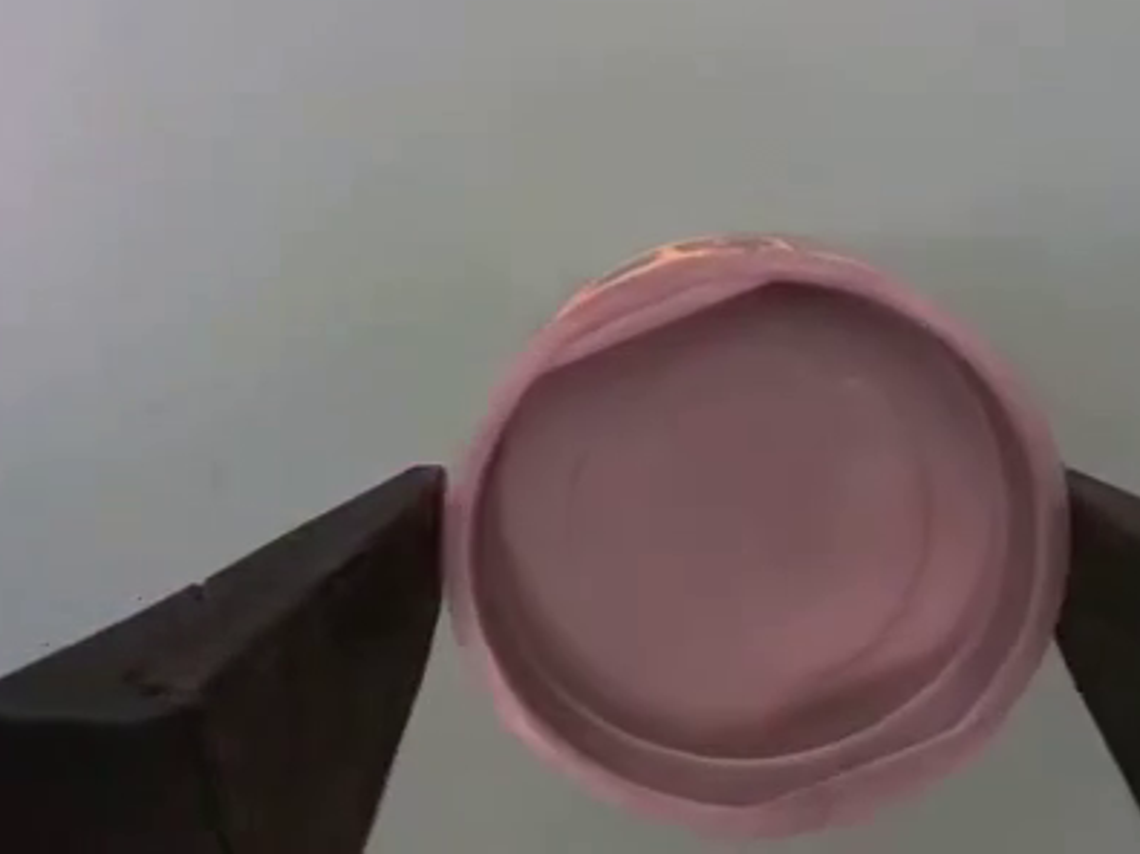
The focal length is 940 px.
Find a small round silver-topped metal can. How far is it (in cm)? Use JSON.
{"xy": [757, 535], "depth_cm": 11.5}
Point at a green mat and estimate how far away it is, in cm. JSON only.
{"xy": [160, 160], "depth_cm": 11.9}
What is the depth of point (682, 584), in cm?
11.5
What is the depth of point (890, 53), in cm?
12.2
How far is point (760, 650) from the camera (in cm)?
11.7
